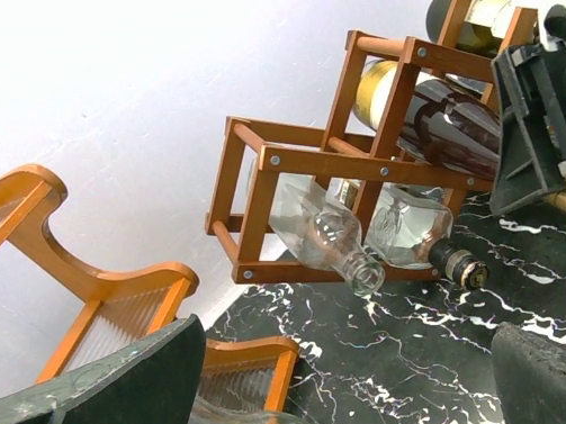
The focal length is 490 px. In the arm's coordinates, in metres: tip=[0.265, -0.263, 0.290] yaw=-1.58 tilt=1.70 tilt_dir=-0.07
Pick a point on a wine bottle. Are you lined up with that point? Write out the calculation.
Wine bottle: pixel (449, 137)
Going straight down, the gripper lands: below the picture
Error right in the picture ≈ 0.044 m
Error up in the picture ≈ 0.307 m
Picture right, in the arm's axes = (cos(yaw), sin(yaw)) = (cos(-1.58), sin(-1.58)) = (-0.009, -1.000)
Picture up, in the arm's axes = (-sin(yaw), cos(yaw)) = (1.000, -0.009)
Move = error right · picture right + error up · picture up = 0.044 · (-0.009, -1.000) + 0.307 · (1.000, -0.009) = (0.307, -0.047) m
New position = tip + move = (0.265, -0.263) + (0.307, -0.047) = (0.572, -0.310) m
Length of the move = √(0.307² + (-0.047)²) = 0.311 m
Lined up (within 0.02 m)? 0.311 ≥ 0.02, so no
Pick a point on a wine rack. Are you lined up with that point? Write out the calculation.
Wine rack: pixel (386, 165)
Going straight down, the gripper lands: below the picture
Error right in the picture ≈ -0.016 m
Error up in the picture ≈ 0.292 m
Picture right, in the arm's axes = (cos(yaw), sin(yaw)) = (cos(-1.58), sin(-1.58)) = (-0.009, -1.000)
Picture up, in the arm's axes = (-sin(yaw), cos(yaw)) = (1.000, -0.009)
Move = error right · picture right + error up · picture up = -0.016 · (-0.009, -1.000) + 0.292 · (1.000, -0.009) = (0.292, 0.013) m
New position = tip + move = (0.265, -0.263) + (0.292, 0.013) = (0.557, -0.250) m
Length of the move = √(0.292² + 0.013²) = 0.292 m
Lined up (within 0.02 m)? 0.292 ≥ 0.02, so no
